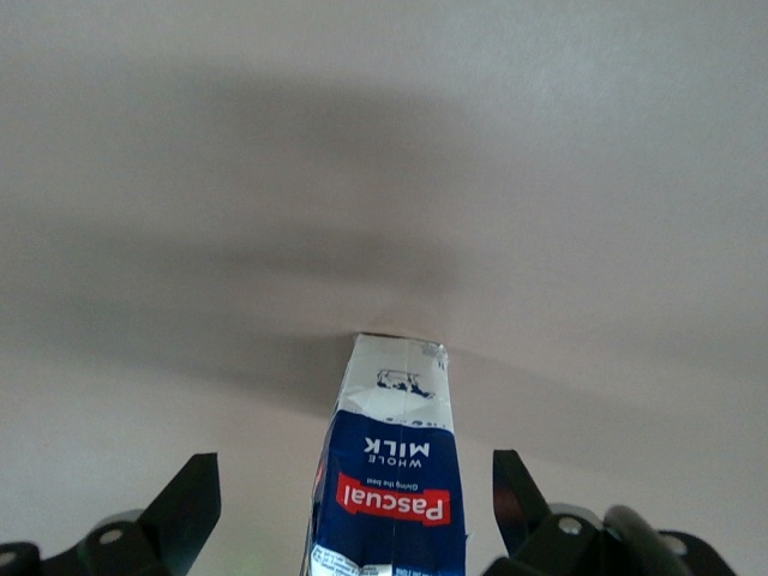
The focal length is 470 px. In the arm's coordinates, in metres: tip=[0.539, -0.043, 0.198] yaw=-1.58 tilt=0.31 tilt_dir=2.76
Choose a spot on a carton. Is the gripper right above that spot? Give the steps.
Carton: pixel (388, 507)
Where the gripper would land: (400, 263)
Gap right in the image ≈ 0.007 m (measured in the arm's xy plane; from this camera angle, the point appears left of the landing spot)
Gap up in the image ≈ -0.062 m
Image right, in the arm's axes = (cos(yaw), sin(yaw)) = (cos(-1.58), sin(-1.58)) = (-0.009, -1.000)
Image up, in the arm's axes = (-sin(yaw), cos(yaw)) = (1.000, -0.009)
Move = gap right * image right + gap up * image up = 0.007 * (-0.009, -1.000) + (-0.062) * (1.000, -0.009) = (-0.062, -0.006) m
Target = tip + move = (0.539, -0.043) + (-0.062, -0.006) = (0.477, -0.049) m
Distance to move = sqrt((-0.062)^2 + (-0.006)^2) = 0.062 m
Lined up (within 0.02 m)? 0.062 >= 0.02, so no
